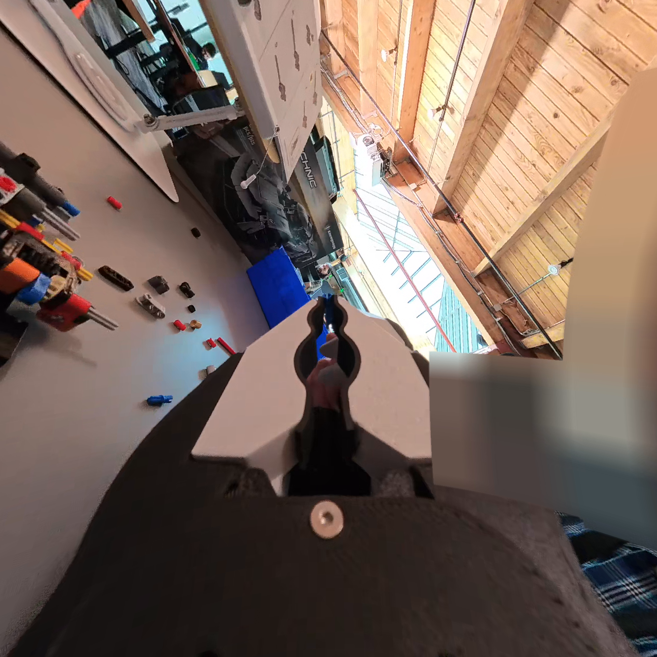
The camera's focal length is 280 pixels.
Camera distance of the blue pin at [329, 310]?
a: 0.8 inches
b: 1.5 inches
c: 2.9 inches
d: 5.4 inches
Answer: d: 5.4 inches
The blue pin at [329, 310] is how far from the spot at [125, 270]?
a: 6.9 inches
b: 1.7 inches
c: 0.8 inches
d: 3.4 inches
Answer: a: 6.9 inches
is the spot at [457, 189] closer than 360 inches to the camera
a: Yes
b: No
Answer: a: Yes
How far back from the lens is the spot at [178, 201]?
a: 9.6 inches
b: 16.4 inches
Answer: b: 16.4 inches
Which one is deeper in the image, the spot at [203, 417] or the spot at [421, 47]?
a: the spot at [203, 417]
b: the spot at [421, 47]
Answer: b: the spot at [421, 47]
